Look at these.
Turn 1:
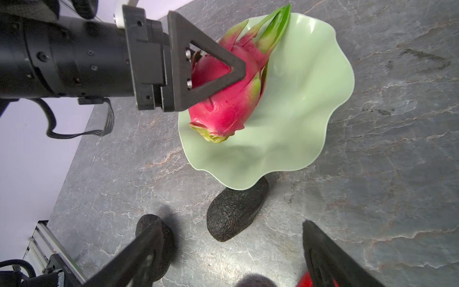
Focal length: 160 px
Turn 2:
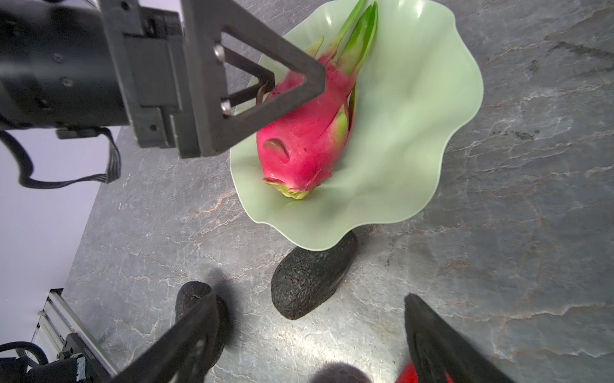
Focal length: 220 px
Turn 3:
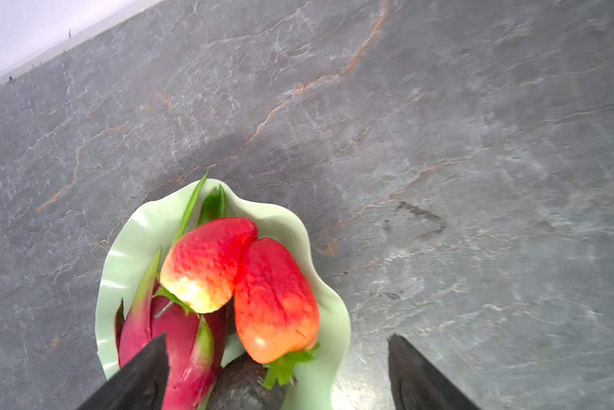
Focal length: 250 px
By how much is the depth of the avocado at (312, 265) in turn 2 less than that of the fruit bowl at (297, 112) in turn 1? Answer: 4.6 centimeters
